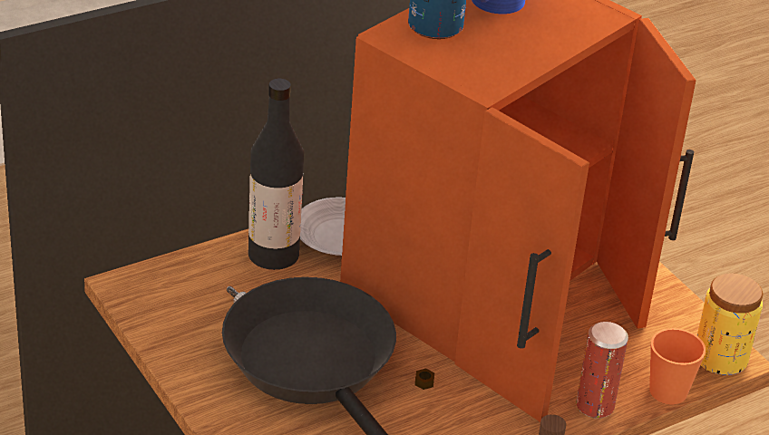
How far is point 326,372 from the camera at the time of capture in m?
2.486

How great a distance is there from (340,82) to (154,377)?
75.9cm

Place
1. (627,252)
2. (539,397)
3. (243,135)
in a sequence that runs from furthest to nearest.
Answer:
(243,135), (627,252), (539,397)

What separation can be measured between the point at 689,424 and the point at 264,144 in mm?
1398

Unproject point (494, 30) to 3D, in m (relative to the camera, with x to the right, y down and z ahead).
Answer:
(0.147, -0.250, 2.414)

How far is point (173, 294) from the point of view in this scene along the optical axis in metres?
2.601

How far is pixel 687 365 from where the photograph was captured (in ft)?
7.968

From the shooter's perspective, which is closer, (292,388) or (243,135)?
(292,388)

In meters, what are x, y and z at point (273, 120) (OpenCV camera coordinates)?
(-0.155, -0.135, 2.529)

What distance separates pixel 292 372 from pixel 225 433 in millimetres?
146

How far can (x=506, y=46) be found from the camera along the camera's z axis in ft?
7.819

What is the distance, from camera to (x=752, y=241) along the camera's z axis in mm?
4082

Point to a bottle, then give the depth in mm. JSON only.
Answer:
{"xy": [276, 186], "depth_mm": 2568}

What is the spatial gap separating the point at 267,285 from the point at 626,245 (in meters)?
0.519

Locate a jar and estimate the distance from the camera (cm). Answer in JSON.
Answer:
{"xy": [730, 323], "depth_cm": 247.6}

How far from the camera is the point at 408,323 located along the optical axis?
2561mm

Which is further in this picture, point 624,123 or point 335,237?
point 335,237

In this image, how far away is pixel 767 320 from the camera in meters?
3.863

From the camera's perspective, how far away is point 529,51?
237.8 centimetres
